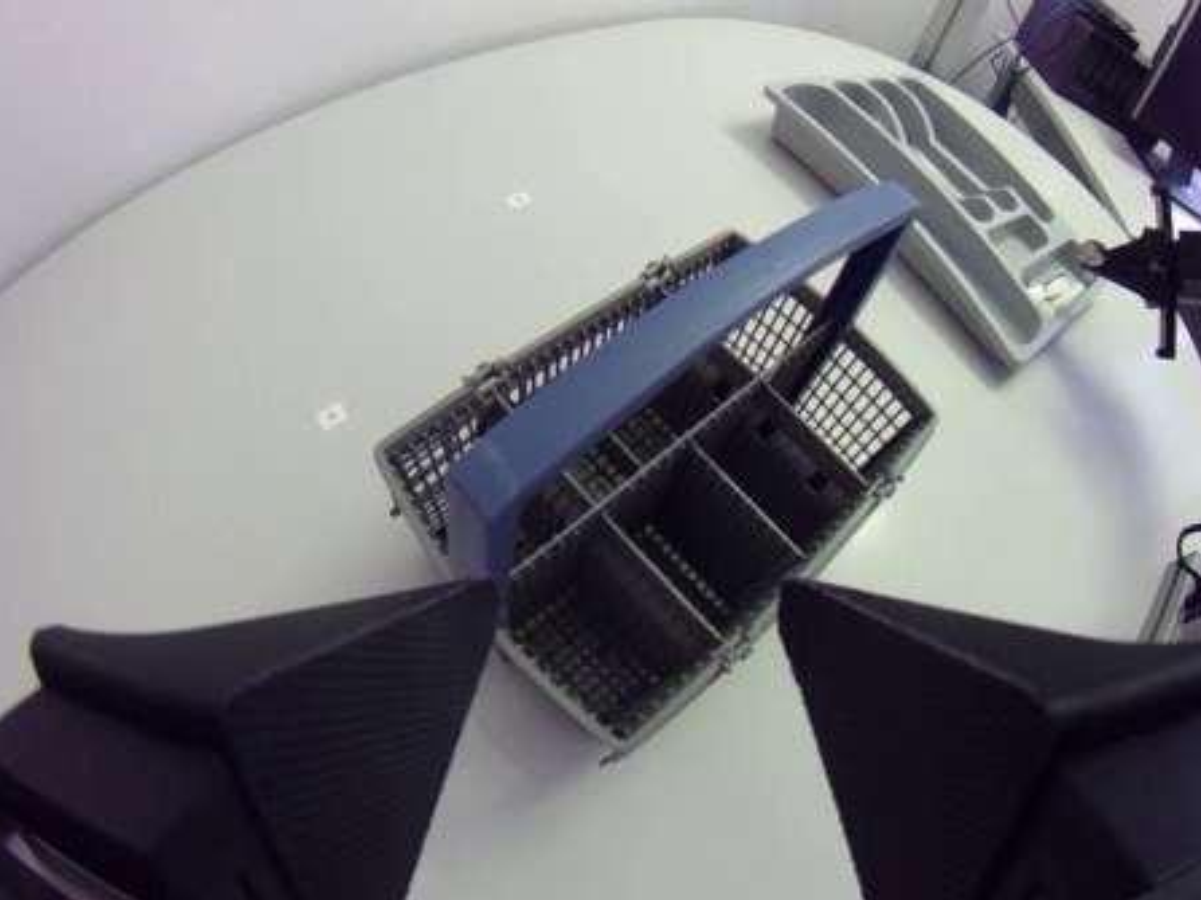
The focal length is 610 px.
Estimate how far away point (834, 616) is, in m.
0.092
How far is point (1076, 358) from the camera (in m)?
0.503
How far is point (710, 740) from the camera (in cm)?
30.1
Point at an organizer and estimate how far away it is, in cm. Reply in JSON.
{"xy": [648, 468], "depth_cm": 24.3}
